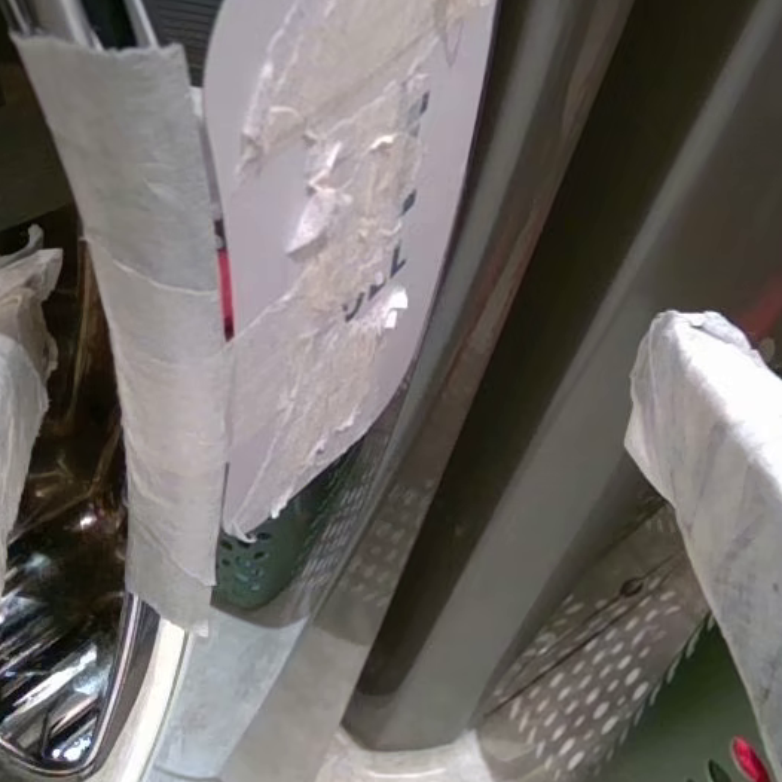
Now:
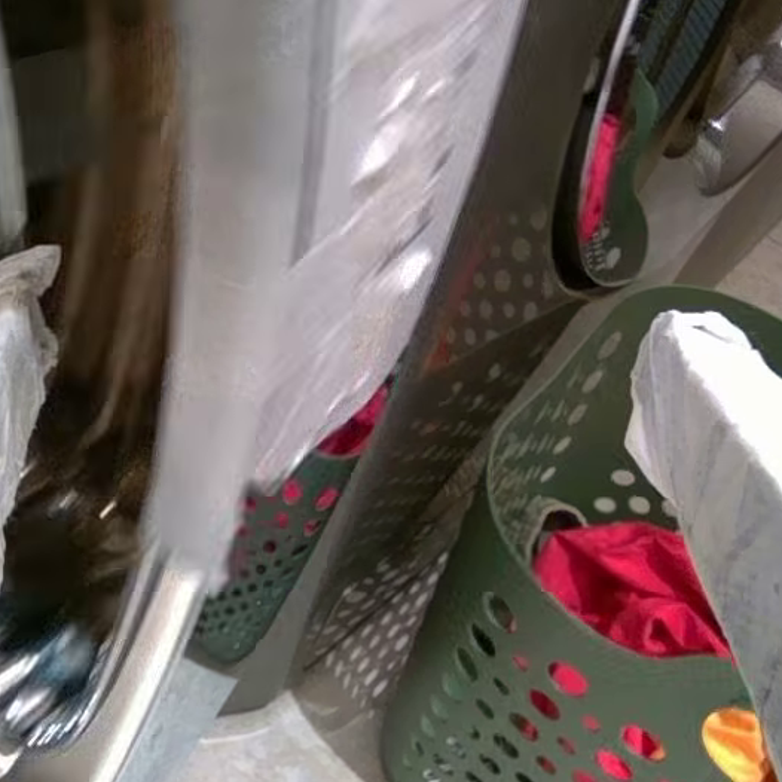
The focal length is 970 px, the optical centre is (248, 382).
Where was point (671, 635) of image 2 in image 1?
out of view
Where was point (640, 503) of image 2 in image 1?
out of view
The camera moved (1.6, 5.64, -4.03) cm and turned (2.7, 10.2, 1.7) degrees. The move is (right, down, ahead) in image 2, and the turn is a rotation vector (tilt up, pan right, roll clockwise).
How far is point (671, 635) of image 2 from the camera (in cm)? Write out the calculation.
Same point in image 1: out of view, so can't triangulate
Depth ≈ 55.1 cm
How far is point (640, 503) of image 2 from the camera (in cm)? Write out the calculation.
Same point in image 1: out of view, so can't triangulate
Depth ≈ 62.2 cm
